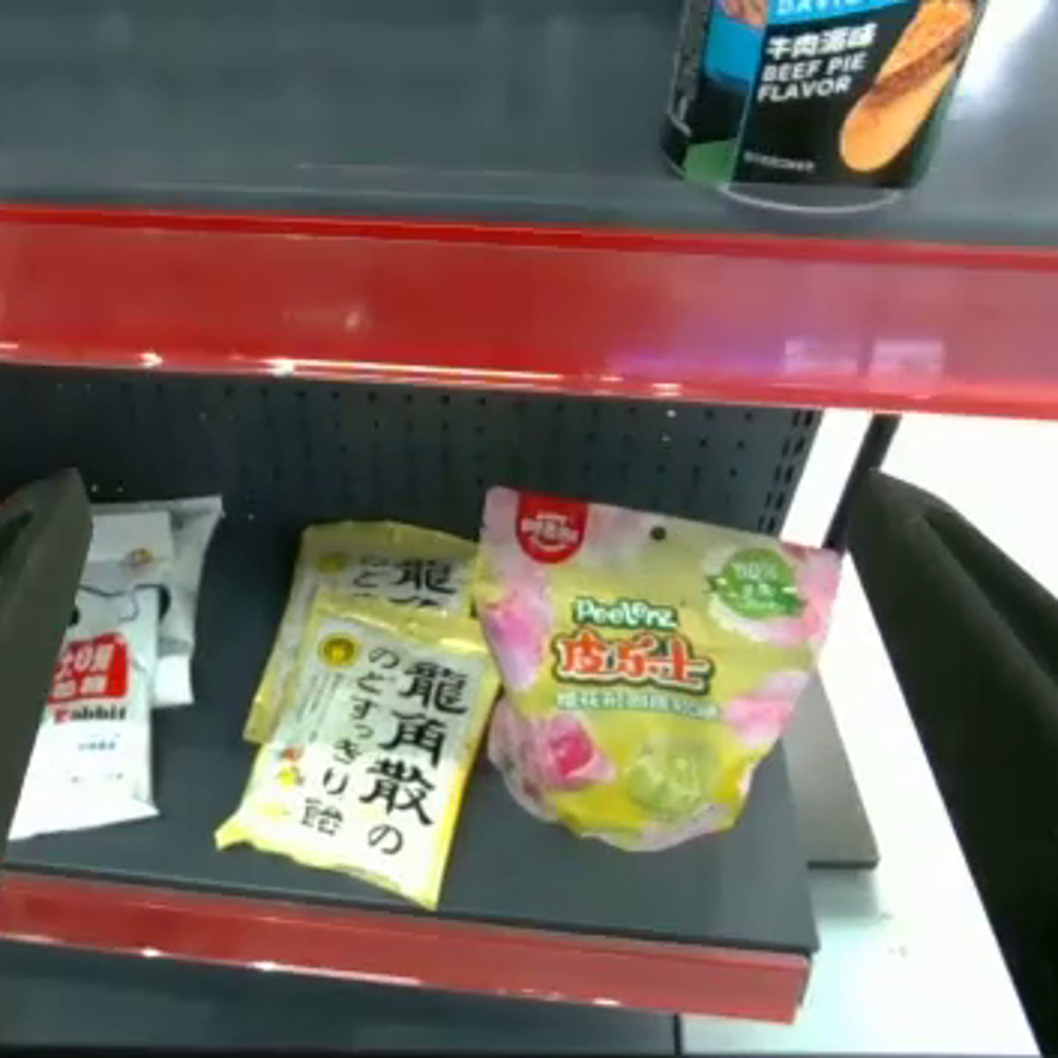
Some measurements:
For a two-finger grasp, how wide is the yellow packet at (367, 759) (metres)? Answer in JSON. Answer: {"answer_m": 0.122}
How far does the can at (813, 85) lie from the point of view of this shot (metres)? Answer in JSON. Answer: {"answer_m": 0.213}
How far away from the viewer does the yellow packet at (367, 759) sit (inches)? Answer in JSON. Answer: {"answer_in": 23.4}
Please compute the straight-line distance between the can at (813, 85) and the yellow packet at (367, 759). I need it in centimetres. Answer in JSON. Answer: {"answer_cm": 45.8}
